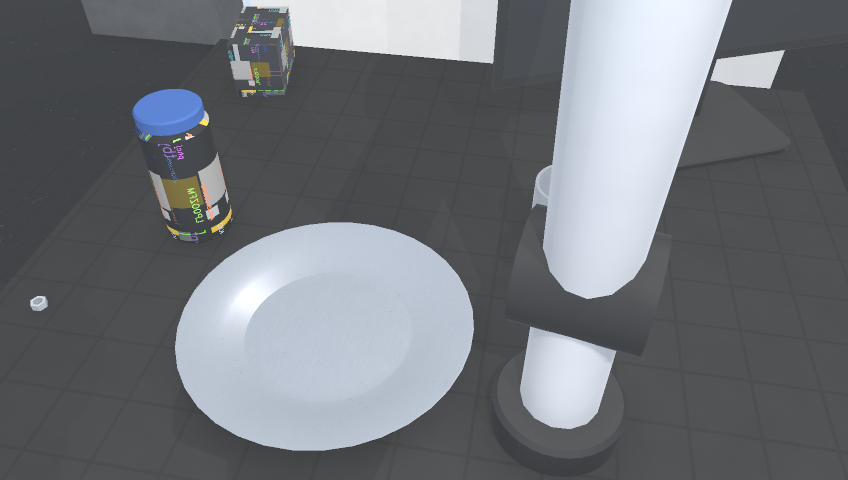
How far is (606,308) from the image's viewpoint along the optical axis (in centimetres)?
41.2

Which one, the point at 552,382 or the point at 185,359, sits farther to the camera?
the point at 185,359

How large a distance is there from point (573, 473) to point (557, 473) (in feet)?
0.04

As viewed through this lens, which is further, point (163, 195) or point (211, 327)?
point (163, 195)

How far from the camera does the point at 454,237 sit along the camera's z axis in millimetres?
727

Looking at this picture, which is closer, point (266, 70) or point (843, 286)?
point (843, 286)

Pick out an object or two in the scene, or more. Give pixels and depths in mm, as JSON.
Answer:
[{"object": "jar", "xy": [183, 164], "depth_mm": 647}]

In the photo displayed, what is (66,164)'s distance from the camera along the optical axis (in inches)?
72.11

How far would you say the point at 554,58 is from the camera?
76.0 centimetres

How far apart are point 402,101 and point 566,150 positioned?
61.9cm

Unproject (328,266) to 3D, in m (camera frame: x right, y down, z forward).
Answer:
(-0.095, 0.026, 0.686)

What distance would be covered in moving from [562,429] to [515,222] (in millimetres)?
280

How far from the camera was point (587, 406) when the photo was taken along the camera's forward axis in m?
0.50

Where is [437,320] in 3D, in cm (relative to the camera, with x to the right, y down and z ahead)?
(1.2, 7.3, 62.7)

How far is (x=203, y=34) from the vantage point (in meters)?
2.31

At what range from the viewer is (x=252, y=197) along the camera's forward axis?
0.78m

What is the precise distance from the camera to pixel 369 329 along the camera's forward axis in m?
0.63

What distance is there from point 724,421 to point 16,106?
214.8 centimetres
